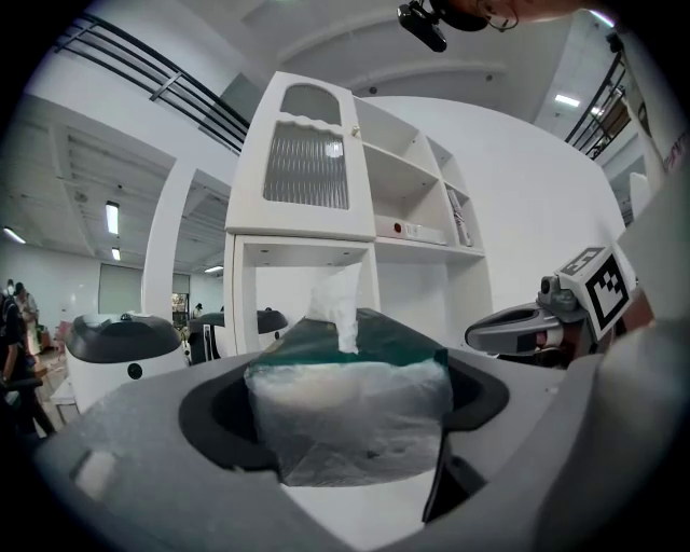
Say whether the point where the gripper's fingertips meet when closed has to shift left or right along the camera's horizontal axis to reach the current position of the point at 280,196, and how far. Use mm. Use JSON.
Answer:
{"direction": "left", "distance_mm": 133}

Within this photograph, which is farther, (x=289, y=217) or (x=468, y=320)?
(x=468, y=320)

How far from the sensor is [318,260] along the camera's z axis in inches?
17.16

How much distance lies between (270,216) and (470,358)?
0.315 meters

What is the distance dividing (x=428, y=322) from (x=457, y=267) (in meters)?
0.371

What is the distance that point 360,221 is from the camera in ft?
1.127

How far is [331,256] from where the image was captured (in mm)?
402

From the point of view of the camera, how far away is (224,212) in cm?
195.2

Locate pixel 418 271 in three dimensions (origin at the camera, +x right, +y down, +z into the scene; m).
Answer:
(0.446, -0.014, 0.961)

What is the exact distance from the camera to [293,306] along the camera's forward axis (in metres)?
1.277

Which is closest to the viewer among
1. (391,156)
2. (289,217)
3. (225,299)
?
(225,299)

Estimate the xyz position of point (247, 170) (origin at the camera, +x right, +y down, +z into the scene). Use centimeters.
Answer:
(-19.0, -19.6, 25.2)

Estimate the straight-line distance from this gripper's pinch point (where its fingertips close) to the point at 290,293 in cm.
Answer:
127.9

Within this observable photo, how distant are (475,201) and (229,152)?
228.8 centimetres

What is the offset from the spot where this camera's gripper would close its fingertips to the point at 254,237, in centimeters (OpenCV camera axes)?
(-17.1, -11.7, 15.3)

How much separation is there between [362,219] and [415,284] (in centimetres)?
75.9

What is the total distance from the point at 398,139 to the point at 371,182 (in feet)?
1.153

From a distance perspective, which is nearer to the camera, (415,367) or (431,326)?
(415,367)

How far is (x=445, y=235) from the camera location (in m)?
0.575

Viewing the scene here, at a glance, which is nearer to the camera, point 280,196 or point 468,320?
point 280,196

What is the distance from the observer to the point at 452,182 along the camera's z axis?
76.7 centimetres

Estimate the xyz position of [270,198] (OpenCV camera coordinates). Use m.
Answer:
(-0.143, -0.139, 0.271)

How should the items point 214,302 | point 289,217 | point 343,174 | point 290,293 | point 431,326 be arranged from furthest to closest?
point 214,302, point 290,293, point 431,326, point 343,174, point 289,217

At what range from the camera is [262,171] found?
0.871ft

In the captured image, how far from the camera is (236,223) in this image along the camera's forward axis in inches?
9.35

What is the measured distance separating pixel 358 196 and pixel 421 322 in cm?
86.9

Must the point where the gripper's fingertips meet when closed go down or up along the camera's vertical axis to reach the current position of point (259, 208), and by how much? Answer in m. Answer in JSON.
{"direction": "up", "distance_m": 0.168}
